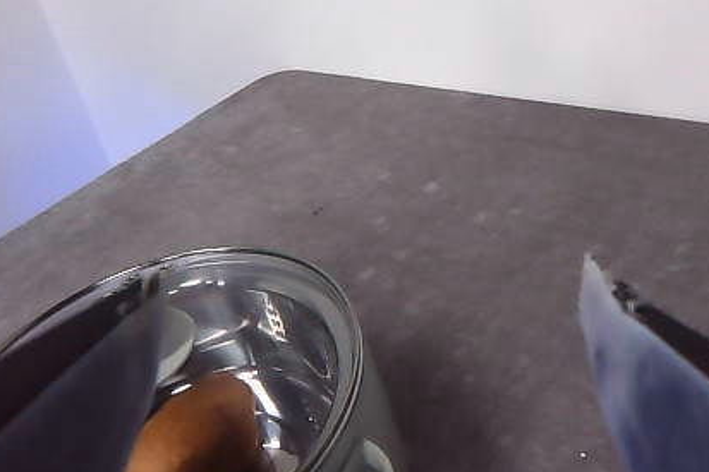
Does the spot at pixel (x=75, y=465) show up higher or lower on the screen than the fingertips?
lower
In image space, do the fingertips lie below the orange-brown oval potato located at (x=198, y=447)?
no
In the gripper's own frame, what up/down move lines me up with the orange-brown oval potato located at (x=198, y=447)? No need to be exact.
24cm down
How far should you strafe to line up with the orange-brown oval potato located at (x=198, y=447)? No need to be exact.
10cm left
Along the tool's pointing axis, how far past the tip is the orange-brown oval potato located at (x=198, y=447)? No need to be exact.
23cm
